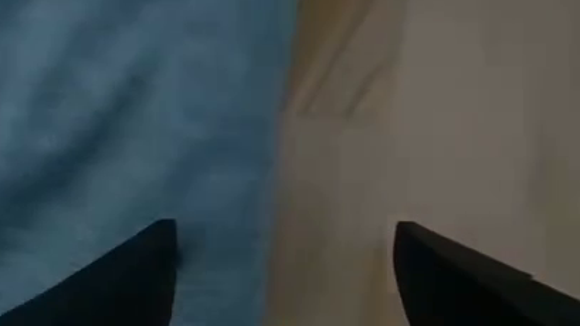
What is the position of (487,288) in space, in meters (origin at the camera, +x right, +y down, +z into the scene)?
(0.031, 0.020, 0.076)

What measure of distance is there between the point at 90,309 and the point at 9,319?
11mm

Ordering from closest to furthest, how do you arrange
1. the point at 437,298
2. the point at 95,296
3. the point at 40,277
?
the point at 95,296, the point at 437,298, the point at 40,277

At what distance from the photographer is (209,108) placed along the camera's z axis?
13.6 cm

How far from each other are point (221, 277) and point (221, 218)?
17mm

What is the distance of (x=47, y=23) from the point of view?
13.2cm

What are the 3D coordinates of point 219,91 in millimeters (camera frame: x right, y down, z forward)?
(-22, -21, 137)

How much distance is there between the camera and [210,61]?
5.39 inches

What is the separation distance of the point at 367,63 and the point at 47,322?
121 millimetres

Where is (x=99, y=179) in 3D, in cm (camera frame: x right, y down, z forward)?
(-5.6, 0.5, 13.2)

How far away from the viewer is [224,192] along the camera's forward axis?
13.6cm

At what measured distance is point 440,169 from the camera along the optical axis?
0.483ft

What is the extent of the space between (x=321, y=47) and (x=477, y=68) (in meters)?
0.051

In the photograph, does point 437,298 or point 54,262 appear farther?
point 54,262

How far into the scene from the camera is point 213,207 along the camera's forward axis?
0.444 ft

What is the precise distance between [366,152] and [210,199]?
51mm

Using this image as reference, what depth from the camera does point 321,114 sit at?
14.8cm

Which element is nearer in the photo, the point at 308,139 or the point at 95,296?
the point at 95,296

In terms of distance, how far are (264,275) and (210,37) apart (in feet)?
0.241

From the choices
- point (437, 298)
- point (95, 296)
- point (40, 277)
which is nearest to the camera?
point (95, 296)

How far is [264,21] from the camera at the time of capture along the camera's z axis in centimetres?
14.0

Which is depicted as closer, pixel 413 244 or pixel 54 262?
pixel 413 244

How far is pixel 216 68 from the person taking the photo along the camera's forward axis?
0.450ft
